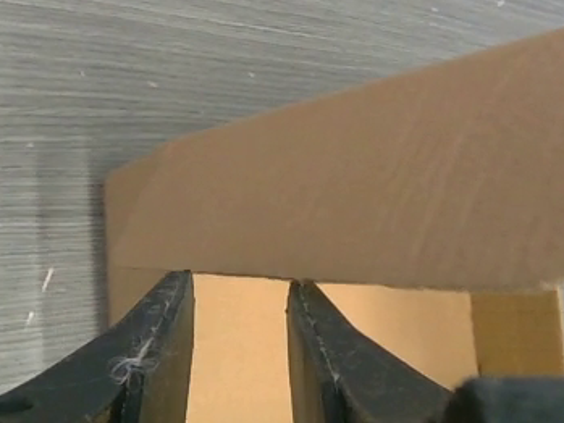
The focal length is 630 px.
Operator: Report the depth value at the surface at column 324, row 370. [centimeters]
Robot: 8.9cm.
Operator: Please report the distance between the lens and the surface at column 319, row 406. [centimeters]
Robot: 7.8cm.
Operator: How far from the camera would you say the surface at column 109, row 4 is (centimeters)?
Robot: 29.5cm.
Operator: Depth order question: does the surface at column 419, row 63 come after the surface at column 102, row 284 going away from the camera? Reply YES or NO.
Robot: YES.
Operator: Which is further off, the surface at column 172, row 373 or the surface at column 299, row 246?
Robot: The surface at column 299, row 246.
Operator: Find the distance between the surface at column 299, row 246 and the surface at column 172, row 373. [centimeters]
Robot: 6.0cm.
